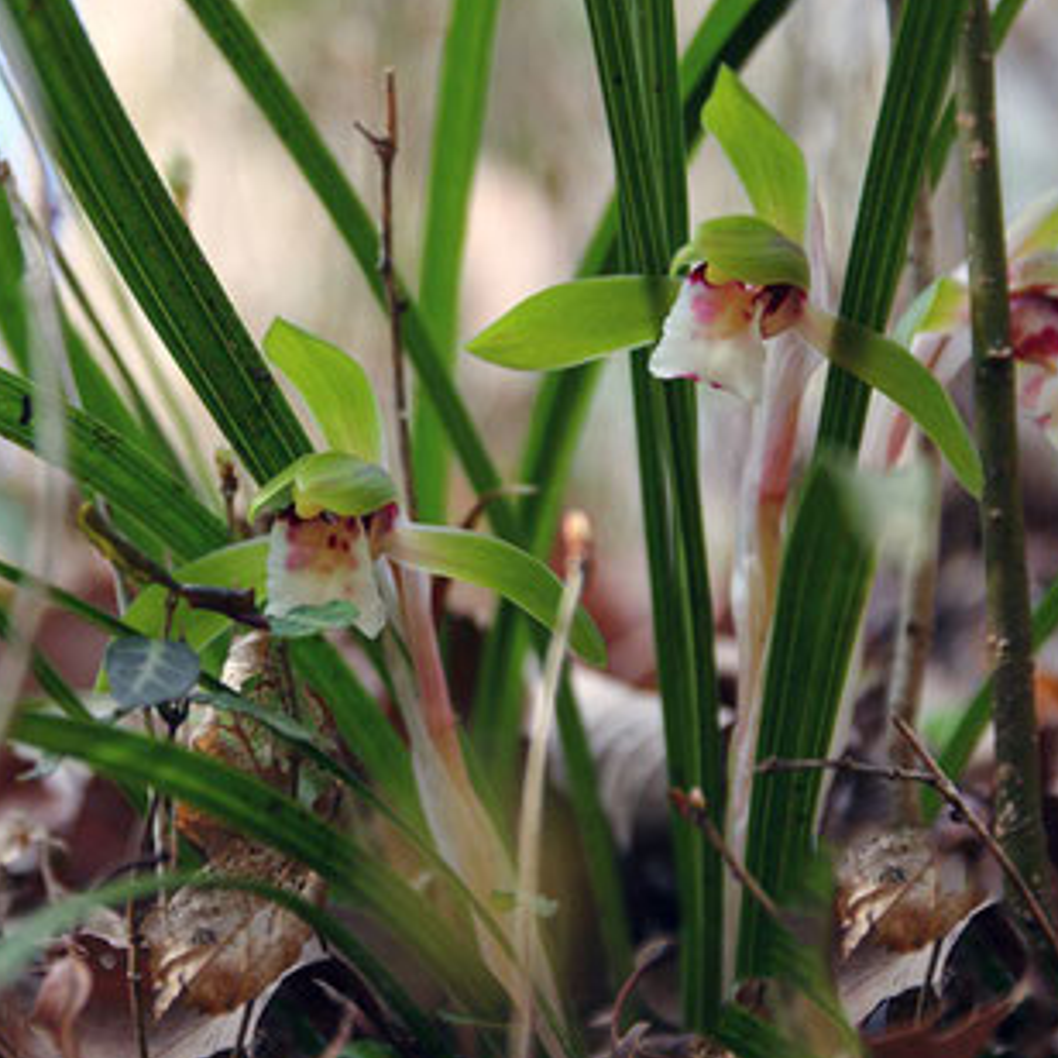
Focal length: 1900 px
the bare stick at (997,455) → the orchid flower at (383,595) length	0.066m
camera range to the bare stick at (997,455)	0.194m
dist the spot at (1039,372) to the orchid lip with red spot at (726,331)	0.045m
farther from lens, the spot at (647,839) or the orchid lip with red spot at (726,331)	the spot at (647,839)
